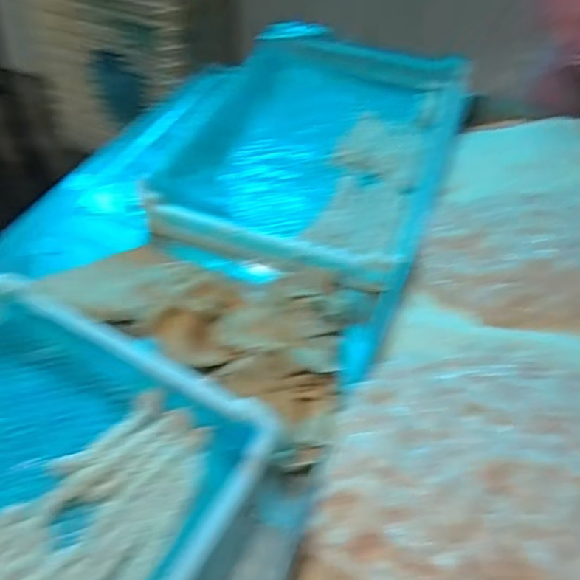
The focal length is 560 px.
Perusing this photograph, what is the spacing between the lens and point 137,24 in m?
1.911

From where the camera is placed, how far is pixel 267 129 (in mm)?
991

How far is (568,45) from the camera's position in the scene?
34.97 inches

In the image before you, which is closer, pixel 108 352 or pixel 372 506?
pixel 372 506

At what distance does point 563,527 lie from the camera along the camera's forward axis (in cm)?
40.6

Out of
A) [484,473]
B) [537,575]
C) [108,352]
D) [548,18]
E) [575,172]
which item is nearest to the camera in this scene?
[537,575]

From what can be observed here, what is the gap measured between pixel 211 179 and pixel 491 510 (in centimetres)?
62.2

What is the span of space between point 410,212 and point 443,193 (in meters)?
0.051

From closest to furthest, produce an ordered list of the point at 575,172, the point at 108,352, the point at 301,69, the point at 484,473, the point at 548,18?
the point at 484,473, the point at 108,352, the point at 575,172, the point at 548,18, the point at 301,69

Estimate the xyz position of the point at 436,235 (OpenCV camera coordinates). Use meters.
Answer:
(0.182, -0.067, 0.695)

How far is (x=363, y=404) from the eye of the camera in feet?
1.671

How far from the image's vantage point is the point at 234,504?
488 mm

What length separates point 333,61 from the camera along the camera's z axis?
1171 millimetres

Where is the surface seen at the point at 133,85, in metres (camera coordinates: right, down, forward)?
(-0.565, -0.742, 2.028)

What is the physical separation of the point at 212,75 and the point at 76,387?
792 mm

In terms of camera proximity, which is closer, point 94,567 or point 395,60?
point 94,567

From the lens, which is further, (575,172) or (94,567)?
(575,172)

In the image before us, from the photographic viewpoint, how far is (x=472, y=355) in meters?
0.544

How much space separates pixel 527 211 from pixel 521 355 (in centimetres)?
20.3

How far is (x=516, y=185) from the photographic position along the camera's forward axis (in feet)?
2.314

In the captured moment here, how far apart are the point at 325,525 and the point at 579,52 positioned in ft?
2.697

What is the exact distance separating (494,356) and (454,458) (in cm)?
12.8

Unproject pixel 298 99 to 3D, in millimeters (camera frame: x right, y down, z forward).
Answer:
(16, -363, 1066)
